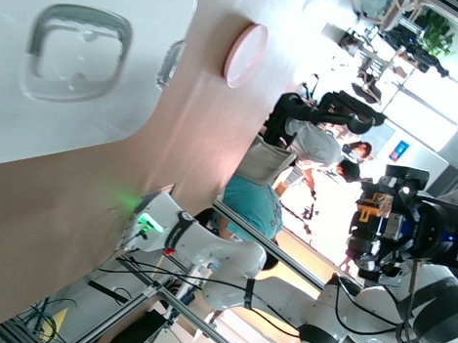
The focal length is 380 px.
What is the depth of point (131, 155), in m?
0.898
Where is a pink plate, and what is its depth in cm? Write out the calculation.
Pixel: (245, 55)
Endpoints: (229, 86), (260, 24)
Apparent size = √((260 − 229)² + (86 − 24)²) = 69 px
Real size ≈ 17.7 cm
Depth = focal length × real size ÷ apparent size = 380 × 17.7 ÷ 69 = 97.5 cm
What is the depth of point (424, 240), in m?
0.497
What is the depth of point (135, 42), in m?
0.417
